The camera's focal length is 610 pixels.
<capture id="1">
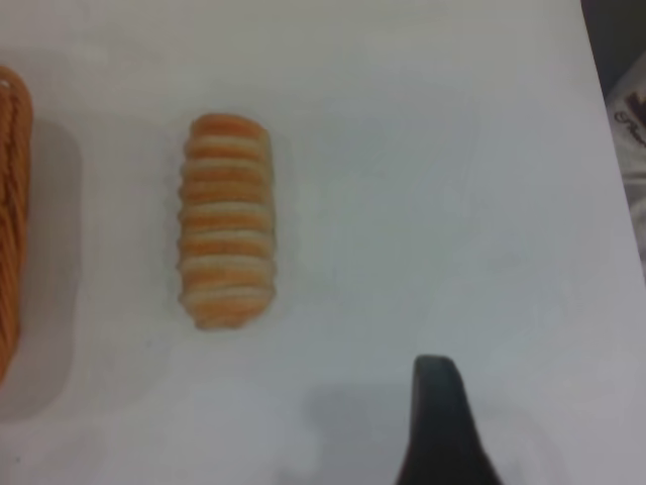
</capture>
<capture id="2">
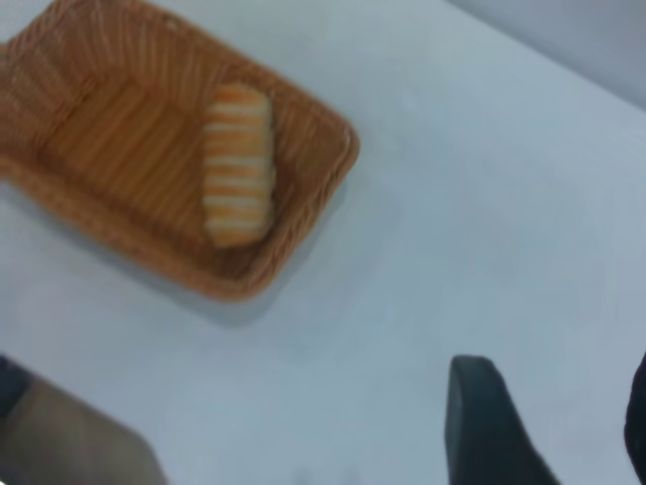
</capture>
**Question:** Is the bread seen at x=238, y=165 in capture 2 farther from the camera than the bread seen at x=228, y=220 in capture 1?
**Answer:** yes

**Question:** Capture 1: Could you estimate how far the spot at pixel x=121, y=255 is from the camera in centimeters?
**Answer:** 42.1 cm

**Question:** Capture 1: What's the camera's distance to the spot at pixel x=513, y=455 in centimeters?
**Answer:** 41.0 cm

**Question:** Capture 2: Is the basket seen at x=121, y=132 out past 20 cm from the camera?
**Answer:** yes

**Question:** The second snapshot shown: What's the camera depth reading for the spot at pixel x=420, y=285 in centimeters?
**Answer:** 58.5 cm

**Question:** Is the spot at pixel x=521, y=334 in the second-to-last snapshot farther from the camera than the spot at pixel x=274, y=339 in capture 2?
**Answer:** no

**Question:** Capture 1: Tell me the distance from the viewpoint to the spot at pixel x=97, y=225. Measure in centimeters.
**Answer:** 42.5 cm

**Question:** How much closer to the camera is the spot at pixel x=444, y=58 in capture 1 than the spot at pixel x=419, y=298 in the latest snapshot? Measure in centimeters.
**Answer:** 9.2 cm

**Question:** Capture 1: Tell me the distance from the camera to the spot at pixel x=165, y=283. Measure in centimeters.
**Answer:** 41.8 cm

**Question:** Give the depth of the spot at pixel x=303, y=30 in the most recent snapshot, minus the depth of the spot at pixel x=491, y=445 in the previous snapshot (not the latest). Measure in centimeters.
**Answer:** 25.9 cm

